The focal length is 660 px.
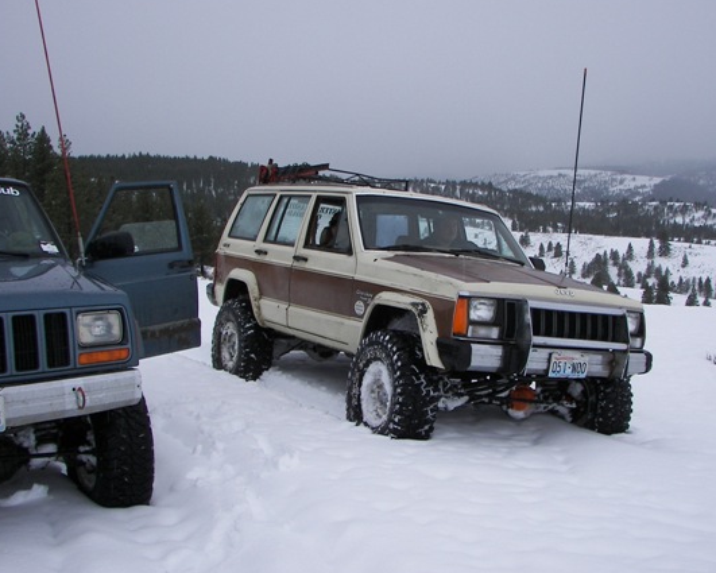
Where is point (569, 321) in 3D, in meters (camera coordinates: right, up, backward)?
(1.54, -0.25, -4.77)

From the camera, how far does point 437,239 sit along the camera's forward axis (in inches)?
230

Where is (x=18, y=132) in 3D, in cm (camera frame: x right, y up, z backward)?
(-2734, 1237, -5278)

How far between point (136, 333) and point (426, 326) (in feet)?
6.54

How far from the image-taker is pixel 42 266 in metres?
3.87

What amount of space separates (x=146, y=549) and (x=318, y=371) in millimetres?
4291

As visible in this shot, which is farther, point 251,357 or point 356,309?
point 251,357

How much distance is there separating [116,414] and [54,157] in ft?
172

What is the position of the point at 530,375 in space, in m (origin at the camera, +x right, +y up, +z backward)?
(1.22, -0.63, -4.64)

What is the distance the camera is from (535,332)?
15.1 feet

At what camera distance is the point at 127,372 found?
339 centimetres

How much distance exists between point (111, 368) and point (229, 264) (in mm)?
4151

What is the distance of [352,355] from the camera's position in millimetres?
5621

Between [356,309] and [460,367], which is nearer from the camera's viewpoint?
[460,367]

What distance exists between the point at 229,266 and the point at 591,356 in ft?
13.9

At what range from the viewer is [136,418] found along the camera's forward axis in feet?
11.7

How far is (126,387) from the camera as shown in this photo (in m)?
3.35

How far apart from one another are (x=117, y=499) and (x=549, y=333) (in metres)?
2.99

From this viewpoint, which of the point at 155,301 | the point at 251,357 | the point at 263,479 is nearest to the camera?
the point at 263,479

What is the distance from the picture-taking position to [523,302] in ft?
14.8

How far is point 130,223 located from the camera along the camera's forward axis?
488 centimetres

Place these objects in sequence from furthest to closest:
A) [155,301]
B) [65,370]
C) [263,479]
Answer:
1. [155,301]
2. [263,479]
3. [65,370]
